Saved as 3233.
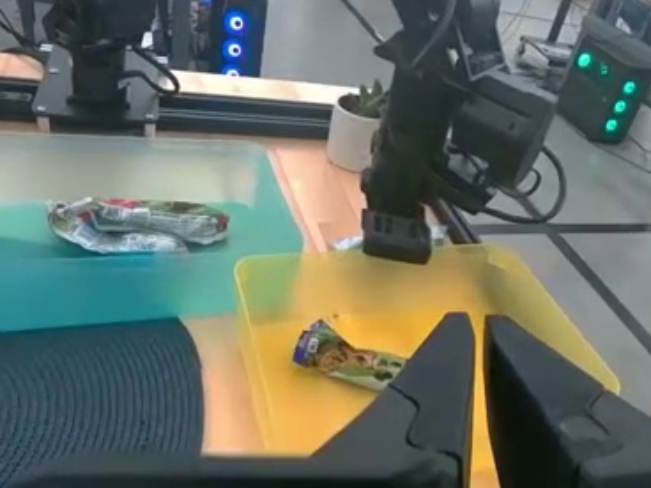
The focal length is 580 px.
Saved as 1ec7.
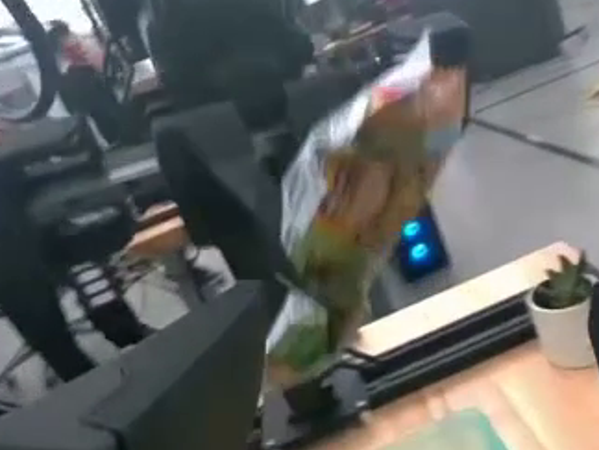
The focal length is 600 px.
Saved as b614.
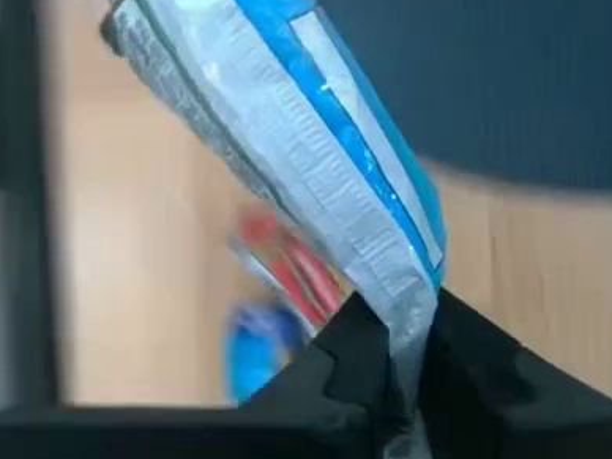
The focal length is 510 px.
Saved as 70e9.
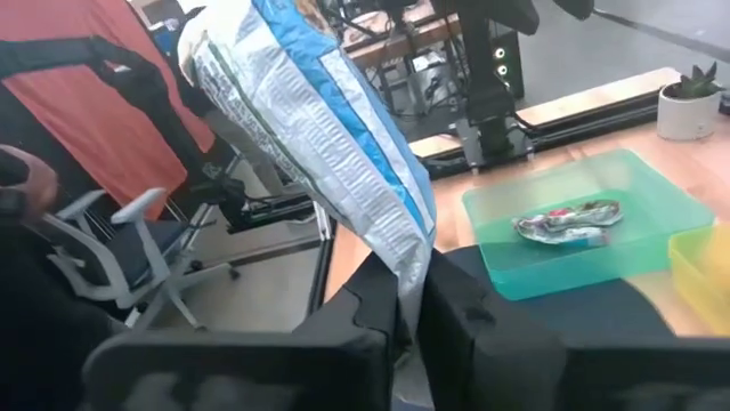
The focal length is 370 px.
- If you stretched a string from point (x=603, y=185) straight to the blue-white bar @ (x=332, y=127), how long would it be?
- About 63.7 centimeters.
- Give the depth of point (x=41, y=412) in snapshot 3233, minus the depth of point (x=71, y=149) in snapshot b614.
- 15.9 centimeters.
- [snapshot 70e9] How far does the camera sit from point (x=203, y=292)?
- About 217.2 centimeters.
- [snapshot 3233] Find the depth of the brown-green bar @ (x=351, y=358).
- About 43.9 centimeters.
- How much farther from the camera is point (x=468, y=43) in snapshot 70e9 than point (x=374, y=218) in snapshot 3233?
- 14.6 centimeters.
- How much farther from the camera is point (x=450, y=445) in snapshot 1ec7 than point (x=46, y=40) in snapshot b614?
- 29.8 centimeters.
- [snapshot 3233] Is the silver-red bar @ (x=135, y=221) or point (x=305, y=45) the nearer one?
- The silver-red bar @ (x=135, y=221).
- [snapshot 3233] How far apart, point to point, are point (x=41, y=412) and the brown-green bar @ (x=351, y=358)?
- About 20.6 centimeters.
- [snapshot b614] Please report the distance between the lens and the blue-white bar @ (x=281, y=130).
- About 6.9 centimeters.
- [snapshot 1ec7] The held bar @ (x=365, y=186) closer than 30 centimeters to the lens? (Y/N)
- Y.
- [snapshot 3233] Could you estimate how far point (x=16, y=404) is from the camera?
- About 39.8 centimeters.
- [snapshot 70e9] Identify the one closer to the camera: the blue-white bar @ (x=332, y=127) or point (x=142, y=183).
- The blue-white bar @ (x=332, y=127).
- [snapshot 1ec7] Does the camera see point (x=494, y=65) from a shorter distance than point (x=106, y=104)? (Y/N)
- N.
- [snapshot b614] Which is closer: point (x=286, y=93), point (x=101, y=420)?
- Point (x=101, y=420).
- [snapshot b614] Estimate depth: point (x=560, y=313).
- About 17.0 centimeters.
